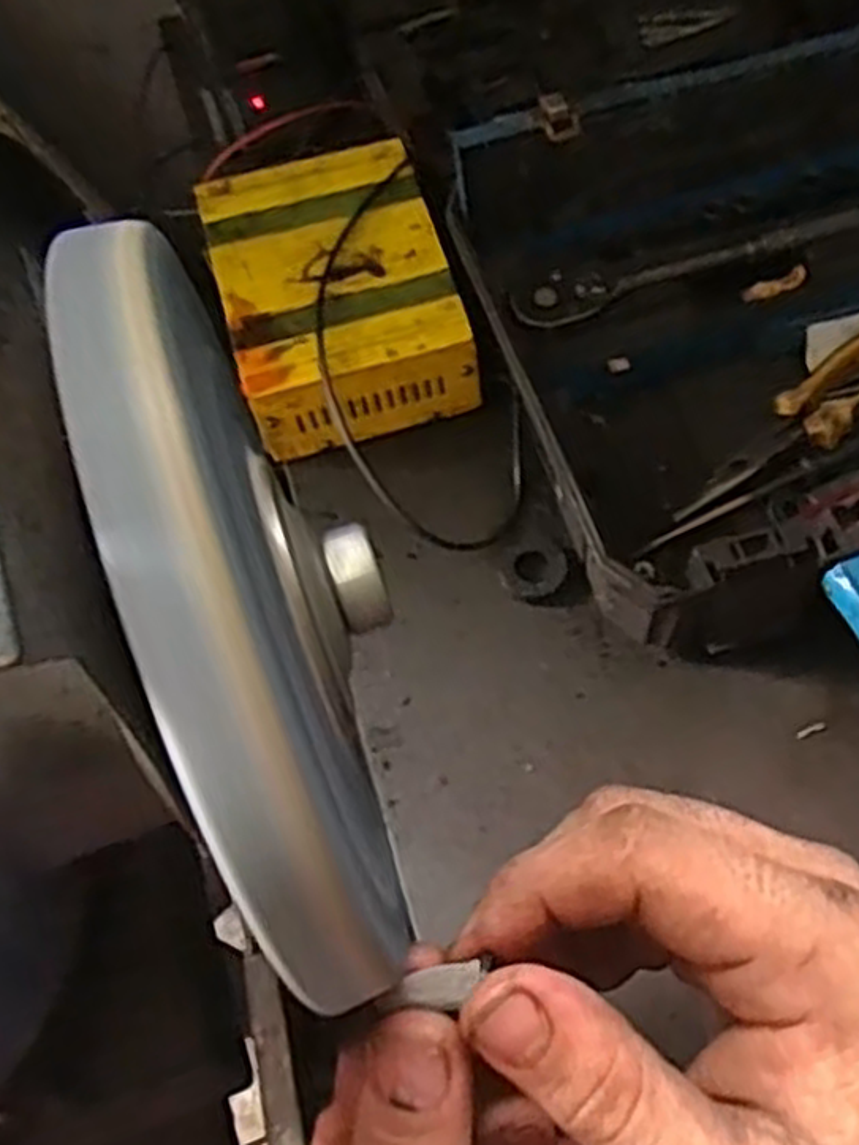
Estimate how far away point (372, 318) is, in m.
0.65
